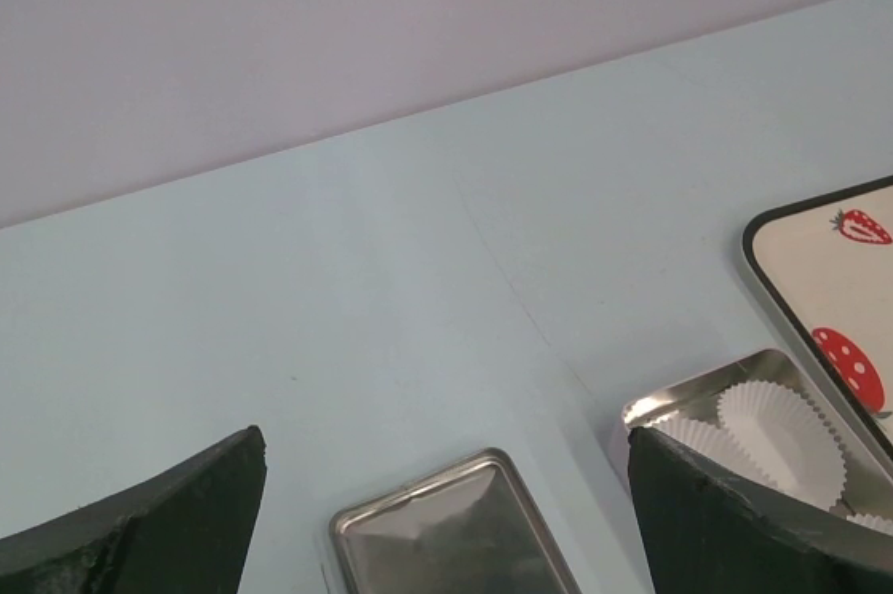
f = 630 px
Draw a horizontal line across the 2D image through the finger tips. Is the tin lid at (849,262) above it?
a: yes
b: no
a
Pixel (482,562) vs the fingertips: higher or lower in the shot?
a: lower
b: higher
a
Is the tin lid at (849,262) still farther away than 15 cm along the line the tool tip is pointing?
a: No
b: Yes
b
